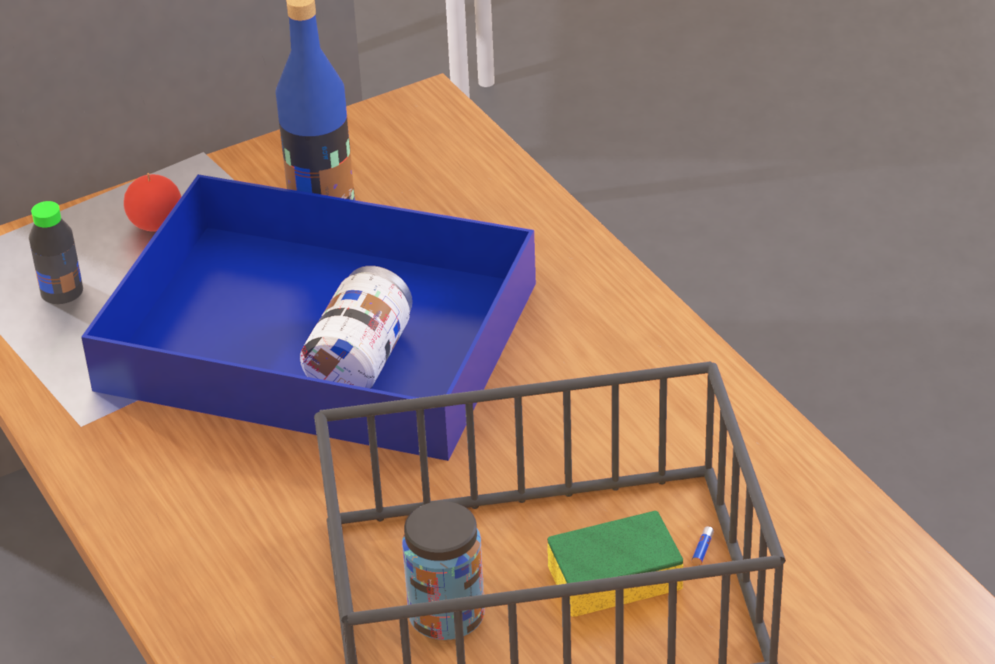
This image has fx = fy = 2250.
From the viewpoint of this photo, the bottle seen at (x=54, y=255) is 246 centimeters away.
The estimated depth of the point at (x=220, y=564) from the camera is 218 centimeters.
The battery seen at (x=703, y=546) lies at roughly 216 centimeters from the camera.
